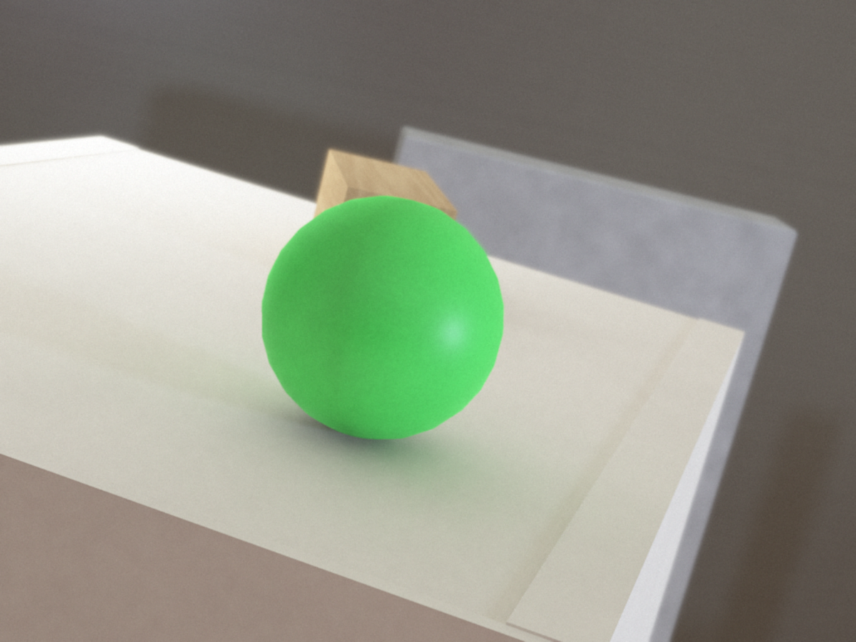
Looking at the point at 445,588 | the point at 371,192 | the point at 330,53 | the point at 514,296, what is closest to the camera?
the point at 445,588

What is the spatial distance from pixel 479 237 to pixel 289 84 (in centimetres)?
91.2

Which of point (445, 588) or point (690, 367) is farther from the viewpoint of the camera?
point (690, 367)

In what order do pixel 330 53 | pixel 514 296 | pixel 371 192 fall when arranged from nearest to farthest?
pixel 371 192
pixel 514 296
pixel 330 53

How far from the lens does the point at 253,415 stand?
30.5 cm

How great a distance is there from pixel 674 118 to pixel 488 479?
332.9cm

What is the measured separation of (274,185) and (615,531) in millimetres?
2959

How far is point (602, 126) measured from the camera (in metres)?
3.477

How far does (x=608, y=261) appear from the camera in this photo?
241.9 centimetres

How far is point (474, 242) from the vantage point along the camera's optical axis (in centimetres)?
30.0

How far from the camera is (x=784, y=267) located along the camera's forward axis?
243.9 centimetres

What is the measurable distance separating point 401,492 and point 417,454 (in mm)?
24

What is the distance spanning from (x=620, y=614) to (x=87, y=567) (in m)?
0.088

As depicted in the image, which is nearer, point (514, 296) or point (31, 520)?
point (31, 520)

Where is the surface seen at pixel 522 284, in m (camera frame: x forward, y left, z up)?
(0.503, -0.031, 0.012)

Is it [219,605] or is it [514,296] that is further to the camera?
[514,296]

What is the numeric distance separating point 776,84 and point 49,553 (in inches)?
139.39

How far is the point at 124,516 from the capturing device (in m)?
0.249

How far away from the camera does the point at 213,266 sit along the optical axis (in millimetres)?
418

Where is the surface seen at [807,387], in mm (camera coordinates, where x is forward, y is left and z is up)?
(3962, -981, -172)

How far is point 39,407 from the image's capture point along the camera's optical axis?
0.914 ft

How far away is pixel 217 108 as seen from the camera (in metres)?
3.109

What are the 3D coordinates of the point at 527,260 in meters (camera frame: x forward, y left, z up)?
(2.411, -0.156, 0.096)
